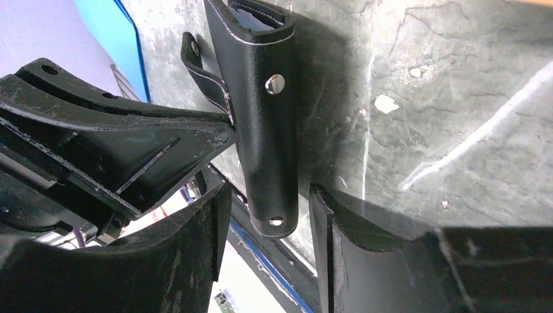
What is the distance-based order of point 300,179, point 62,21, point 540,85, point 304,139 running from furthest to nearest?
point 62,21 > point 300,179 > point 304,139 > point 540,85

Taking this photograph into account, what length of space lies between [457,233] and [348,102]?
7.9cm

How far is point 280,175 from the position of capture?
0.121 meters

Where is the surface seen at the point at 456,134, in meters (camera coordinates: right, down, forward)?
(0.050, -0.006, 0.080)

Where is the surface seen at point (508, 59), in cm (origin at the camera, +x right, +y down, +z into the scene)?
(5.1, -2.2, 6.3)

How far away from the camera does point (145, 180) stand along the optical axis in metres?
0.180

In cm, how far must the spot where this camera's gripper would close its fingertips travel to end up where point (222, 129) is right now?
5.2

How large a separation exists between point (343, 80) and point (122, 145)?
0.437 feet

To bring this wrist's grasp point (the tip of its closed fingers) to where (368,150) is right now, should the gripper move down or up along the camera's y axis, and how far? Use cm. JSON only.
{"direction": "up", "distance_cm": 2.0}

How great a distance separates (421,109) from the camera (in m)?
0.085

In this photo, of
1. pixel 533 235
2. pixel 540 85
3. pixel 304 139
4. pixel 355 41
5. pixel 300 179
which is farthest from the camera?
pixel 300 179

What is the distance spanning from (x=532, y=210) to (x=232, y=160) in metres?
0.198

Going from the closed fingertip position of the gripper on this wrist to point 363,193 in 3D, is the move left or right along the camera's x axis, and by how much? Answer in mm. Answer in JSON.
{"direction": "right", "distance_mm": 41}

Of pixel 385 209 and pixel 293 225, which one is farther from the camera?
pixel 293 225

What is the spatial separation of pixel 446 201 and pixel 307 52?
7.4 centimetres

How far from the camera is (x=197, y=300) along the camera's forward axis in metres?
0.091

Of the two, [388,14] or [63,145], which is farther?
[63,145]

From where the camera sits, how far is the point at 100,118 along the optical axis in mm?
153

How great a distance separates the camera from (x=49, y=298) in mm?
37

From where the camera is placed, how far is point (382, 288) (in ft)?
0.176

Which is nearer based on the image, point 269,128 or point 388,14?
point 388,14

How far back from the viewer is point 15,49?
46.9 cm

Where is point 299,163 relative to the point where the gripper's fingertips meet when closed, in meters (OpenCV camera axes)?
(0.016, -0.014, 0.005)

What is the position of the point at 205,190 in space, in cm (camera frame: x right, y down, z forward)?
(-9.4, 4.4, 34.9)

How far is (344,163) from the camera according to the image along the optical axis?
12.4cm

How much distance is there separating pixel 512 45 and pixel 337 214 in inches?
2.59

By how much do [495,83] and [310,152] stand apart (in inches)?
3.34
